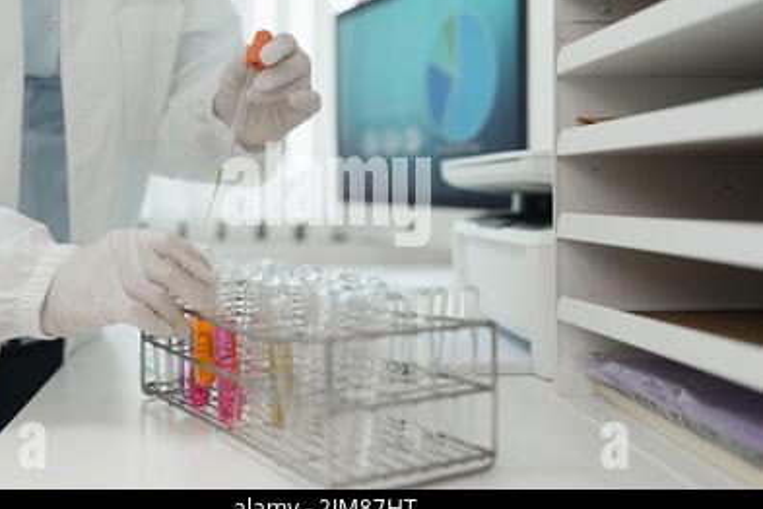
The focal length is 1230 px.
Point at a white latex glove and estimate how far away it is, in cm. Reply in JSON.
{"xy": [129, 286], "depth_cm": 101.2}
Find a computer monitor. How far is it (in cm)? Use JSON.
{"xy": [437, 68], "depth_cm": 176.7}
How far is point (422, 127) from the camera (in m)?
1.816
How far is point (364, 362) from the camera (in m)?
0.916
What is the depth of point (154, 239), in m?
1.014
